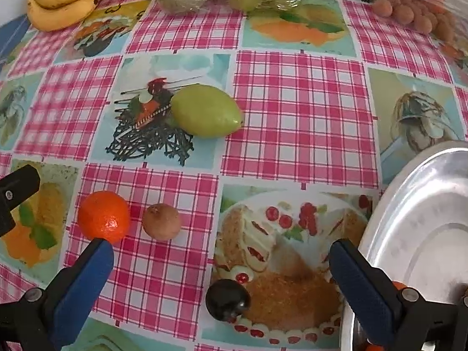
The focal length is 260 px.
1. Rotate the picture 90 degrees anticlockwise: which edge, bottom or top, is the small brown round fruit at (161, 221) now closer to?
bottom
2. Rotate the picture 90 degrees clockwise: which edge, bottom or top, is the small brown round fruit at (161, 221) now closer to?
top
3. For a loop over y counting down from height-1 in top-left-origin pixel coordinates, which is reached first, the small dark round fruit at (227, 299) or the small brown round fruit at (161, 221)?
the small dark round fruit
4. A horizontal line sweeps down the photo from the top edge. Which of the small brown round fruit at (161, 221) or the small dark round fruit at (227, 299) does it touch first?
the small brown round fruit
